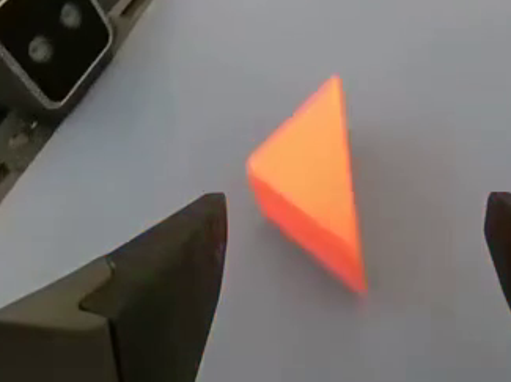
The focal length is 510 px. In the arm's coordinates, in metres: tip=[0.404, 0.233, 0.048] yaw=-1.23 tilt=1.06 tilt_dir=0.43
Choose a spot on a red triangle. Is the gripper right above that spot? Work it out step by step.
Red triangle: at (310, 183)
Spot straight below the gripper: (365, 269)
Gap right in the image ≈ -0.013 m
Gap up in the image ≈ 0.018 m
Image right, in the arm's axes = (cos(yaw), sin(yaw)) = (cos(-1.23), sin(-1.23)) = (0.334, -0.942)
Image up, in the arm's axes = (-sin(yaw), cos(yaw)) = (0.942, 0.334)
Move = gap right × image right + gap up × image up = -0.013 × (0.334, -0.942) + 0.018 × (0.942, 0.334) = (0.013, 0.018) m
Target = tip + move = (0.404, 0.233) + (0.013, 0.018) = (0.417, 0.251) m
Length of the move = √(0.013² + 0.018²) = 0.022 m
Lined up (within 0.02 m)? 0.022 ≥ 0.02, so no
